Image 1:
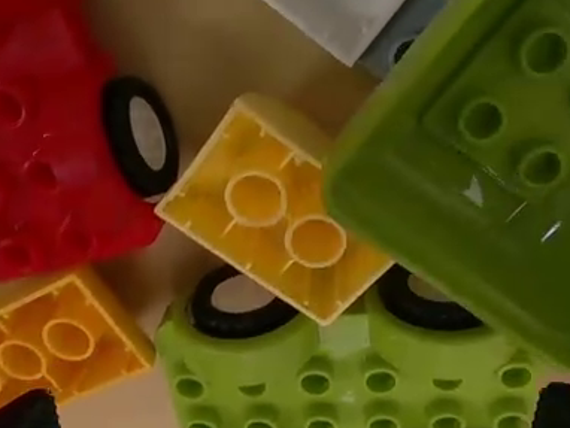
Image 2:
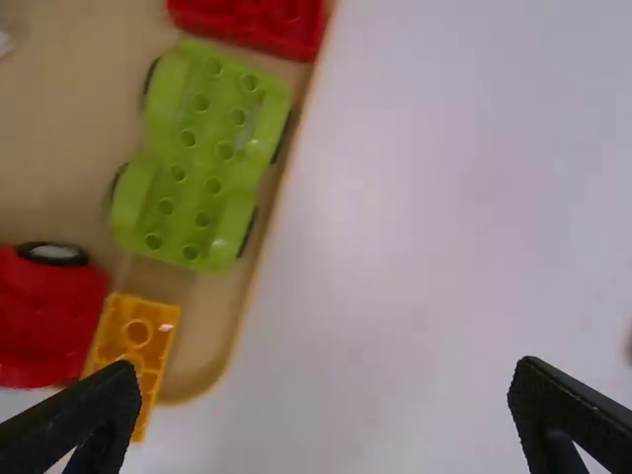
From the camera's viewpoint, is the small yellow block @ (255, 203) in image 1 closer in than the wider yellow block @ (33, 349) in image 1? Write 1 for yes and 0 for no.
1
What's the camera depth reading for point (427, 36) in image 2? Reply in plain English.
It's 20.7 centimeters away.
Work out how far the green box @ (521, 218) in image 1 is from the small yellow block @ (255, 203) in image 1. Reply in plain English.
It's about 5.3 centimeters.
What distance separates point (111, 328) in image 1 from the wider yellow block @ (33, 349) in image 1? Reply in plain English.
~2.1 centimeters
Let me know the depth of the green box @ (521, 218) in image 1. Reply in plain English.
About 10.7 centimeters.
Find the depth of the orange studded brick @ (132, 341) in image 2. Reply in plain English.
Its depth is about 17.5 centimeters.
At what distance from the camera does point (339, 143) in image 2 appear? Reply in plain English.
Its depth is about 20.7 centimeters.
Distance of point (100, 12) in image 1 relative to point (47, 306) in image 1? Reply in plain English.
Just about 7.1 centimeters.
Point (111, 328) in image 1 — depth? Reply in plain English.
I'd estimate 14.6 centimeters.
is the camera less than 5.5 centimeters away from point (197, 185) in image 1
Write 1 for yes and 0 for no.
0
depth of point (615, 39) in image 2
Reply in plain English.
Point (615, 39) in image 2 sits about 23.0 centimeters away.
